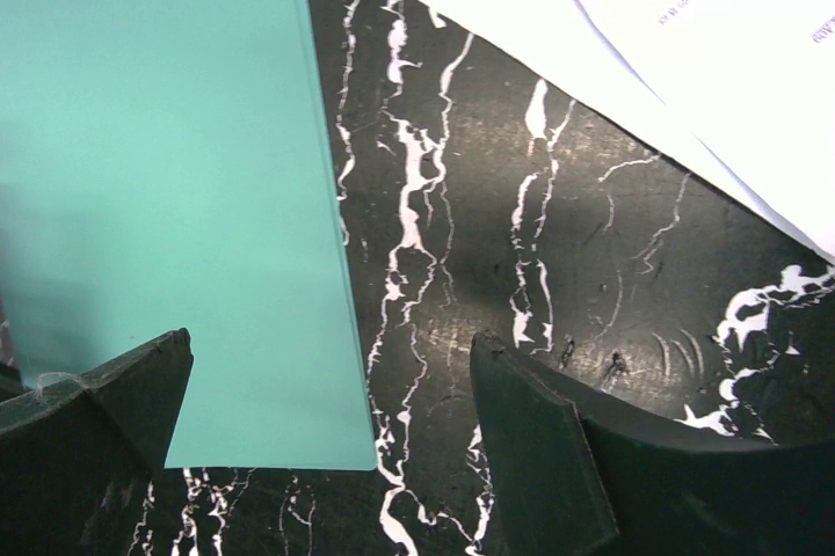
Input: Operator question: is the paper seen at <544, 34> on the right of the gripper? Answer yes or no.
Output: yes
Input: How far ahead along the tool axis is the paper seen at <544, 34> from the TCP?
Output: 14.0cm
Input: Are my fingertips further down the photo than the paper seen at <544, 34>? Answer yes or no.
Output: yes
